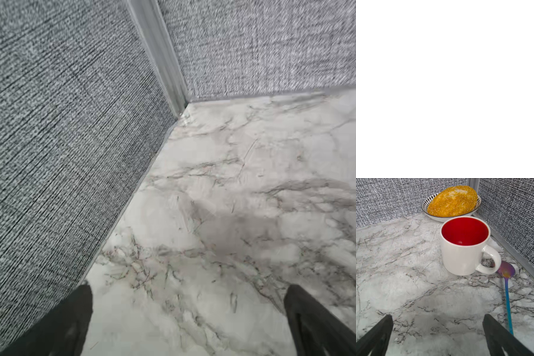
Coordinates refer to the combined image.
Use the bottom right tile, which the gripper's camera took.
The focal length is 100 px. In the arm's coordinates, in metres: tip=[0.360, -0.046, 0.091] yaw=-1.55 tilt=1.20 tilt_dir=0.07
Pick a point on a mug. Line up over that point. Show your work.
Mug: at (462, 247)
Spot straight below the gripper: (443, 335)
Offset right in the picture ≈ 0.037 m
Offset up in the picture ≈ 0.093 m
Picture right, in the arm's axes = (cos(yaw), sin(yaw)) = (cos(-1.55), sin(-1.55)) = (0.021, -1.000)
Picture up, in the arm's axes = (-sin(yaw), cos(yaw)) = (1.000, 0.021)
Move = offset right · picture right + offset up · picture up = 0.037 · (0.021, -1.000) + 0.093 · (1.000, 0.021) = (0.094, -0.035) m
Target = tip + move = (0.360, -0.046) + (0.094, -0.035) = (0.454, -0.081) m
Length of the move = √(0.094² + (-0.035)²) = 0.100 m
Lined up already (within 0.02 m)? 0.100 ≥ 0.02, so no
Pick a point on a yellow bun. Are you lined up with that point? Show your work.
Yellow bun: at (452, 201)
Spot straight below the gripper: (443, 335)
Offset right in the picture ≈ 0.039 m
Offset up in the picture ≈ 0.302 m
Picture right, in the arm's axes = (cos(yaw), sin(yaw)) = (cos(-1.55), sin(-1.55)) = (0.021, -1.000)
Picture up, in the arm's axes = (-sin(yaw), cos(yaw)) = (1.000, 0.021)
Move = offset right · picture right + offset up · picture up = 0.039 · (0.021, -1.000) + 0.302 · (1.000, 0.021) = (0.303, -0.033) m
Target = tip + move = (0.360, -0.046) + (0.303, -0.033) = (0.663, -0.079) m
Length of the move = √(0.303² + (-0.033)²) = 0.305 m
Lined up (within 0.02 m)? 0.305 ≥ 0.02, so no
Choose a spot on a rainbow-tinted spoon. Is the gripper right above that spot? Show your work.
Rainbow-tinted spoon: at (506, 276)
Spot straight below the gripper: (443, 335)
Offset right in the picture ≈ 0.119 m
Offset up in the picture ≈ 0.082 m
Picture right, in the arm's axes = (cos(yaw), sin(yaw)) = (cos(-1.55), sin(-1.55)) = (0.021, -1.000)
Picture up, in the arm's axes = (-sin(yaw), cos(yaw)) = (1.000, 0.021)
Move = offset right · picture right + offset up · picture up = 0.119 · (0.021, -1.000) + 0.082 · (1.000, 0.021) = (0.084, -0.117) m
Target = tip + move = (0.360, -0.046) + (0.084, -0.117) = (0.444, -0.163) m
Length of the move = √(0.084² + (-0.117)²) = 0.144 m
Lined up (within 0.02 m)? 0.144 ≥ 0.02, so no
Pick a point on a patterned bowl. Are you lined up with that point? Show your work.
Patterned bowl: at (425, 203)
Spot straight below the gripper: (443, 335)
Offset right in the picture ≈ -0.059 m
Offset up in the picture ≈ 0.395 m
Picture right, in the arm's axes = (cos(yaw), sin(yaw)) = (cos(-1.55), sin(-1.55)) = (0.021, -1.000)
Picture up, in the arm's axes = (-sin(yaw), cos(yaw)) = (1.000, 0.021)
Move = offset right · picture right + offset up · picture up = -0.059 · (0.021, -1.000) + 0.395 · (1.000, 0.021) = (0.394, 0.067) m
Target = tip + move = (0.360, -0.046) + (0.394, 0.067) = (0.754, 0.021) m
Length of the move = √(0.394² + 0.067²) = 0.400 m
Lined up (within 0.02 m)? 0.400 ≥ 0.02, so no
